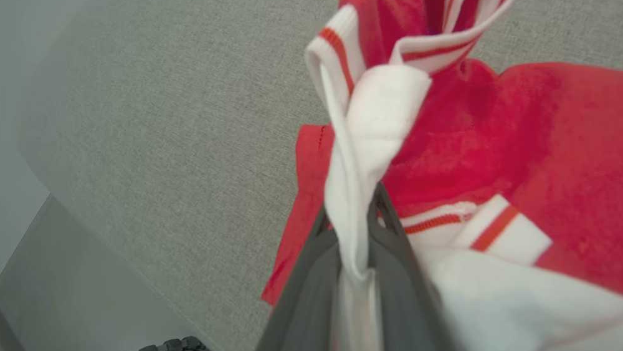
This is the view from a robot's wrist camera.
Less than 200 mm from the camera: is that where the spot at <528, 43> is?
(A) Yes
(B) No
(A)
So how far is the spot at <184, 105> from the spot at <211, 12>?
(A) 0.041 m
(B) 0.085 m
(B)
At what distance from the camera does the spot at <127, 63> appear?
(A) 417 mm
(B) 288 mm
(B)
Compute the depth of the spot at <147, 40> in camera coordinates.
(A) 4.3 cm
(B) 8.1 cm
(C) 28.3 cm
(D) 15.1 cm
(C)
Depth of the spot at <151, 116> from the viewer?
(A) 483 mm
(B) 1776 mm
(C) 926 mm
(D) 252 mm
(D)
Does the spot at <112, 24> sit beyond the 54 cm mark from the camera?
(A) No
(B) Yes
(A)
